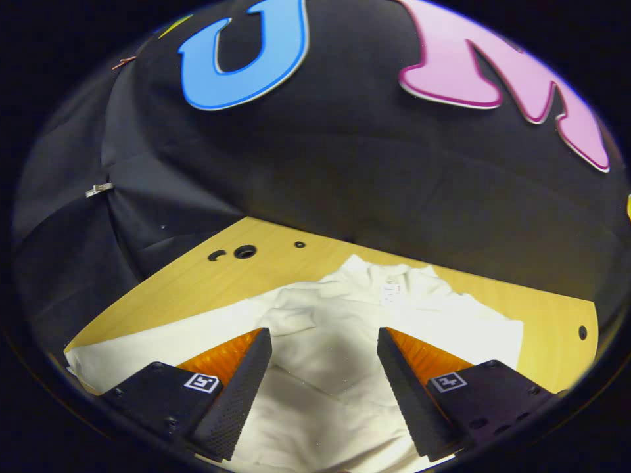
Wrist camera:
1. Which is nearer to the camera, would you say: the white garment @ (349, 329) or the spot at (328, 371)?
spot at (328, 371)
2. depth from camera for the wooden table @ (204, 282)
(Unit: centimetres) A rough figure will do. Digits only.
36
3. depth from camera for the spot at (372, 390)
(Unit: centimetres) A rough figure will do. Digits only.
17
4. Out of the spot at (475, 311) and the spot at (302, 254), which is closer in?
spot at (475, 311)
